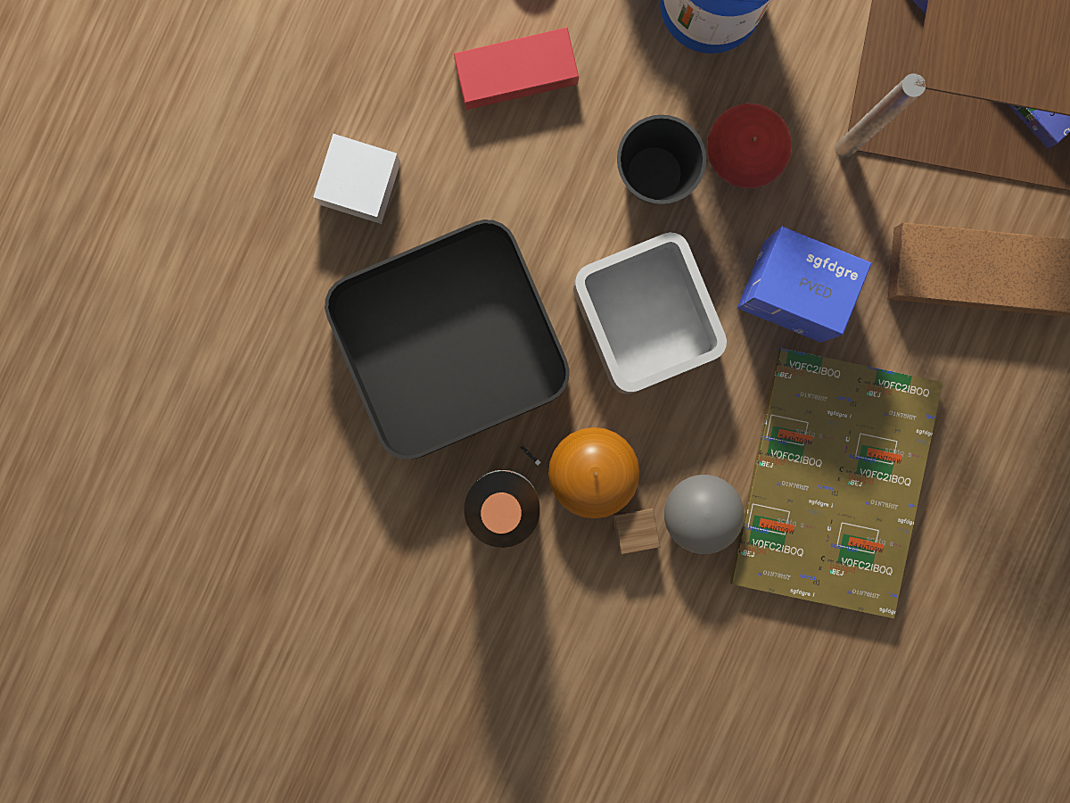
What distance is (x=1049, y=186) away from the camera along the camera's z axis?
1797 mm

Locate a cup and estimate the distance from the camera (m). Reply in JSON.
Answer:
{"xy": [661, 159], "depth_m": 1.796}

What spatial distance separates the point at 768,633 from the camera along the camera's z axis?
1792 millimetres

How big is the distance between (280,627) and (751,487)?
1.370 ft

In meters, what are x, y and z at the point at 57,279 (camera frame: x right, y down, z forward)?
(-0.408, -0.104, 1.793)

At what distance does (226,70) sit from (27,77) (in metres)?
0.171

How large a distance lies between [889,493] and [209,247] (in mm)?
615

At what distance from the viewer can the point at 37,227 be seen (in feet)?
5.887

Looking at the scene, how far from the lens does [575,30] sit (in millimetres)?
1802

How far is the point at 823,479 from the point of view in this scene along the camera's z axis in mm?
1775

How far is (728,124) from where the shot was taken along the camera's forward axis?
1.743 metres

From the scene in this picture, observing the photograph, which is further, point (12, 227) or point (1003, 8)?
point (12, 227)

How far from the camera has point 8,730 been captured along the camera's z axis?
178.5 centimetres

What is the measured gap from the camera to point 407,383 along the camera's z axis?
1.791m

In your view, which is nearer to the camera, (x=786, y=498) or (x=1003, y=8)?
(x=1003, y=8)

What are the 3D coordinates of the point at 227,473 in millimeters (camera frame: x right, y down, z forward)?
(-262, 61, 1791)

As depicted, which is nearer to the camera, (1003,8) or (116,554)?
(1003,8)

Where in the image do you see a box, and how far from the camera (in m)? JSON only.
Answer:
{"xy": [804, 285], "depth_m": 1.674}

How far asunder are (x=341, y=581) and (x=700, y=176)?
45.7 cm
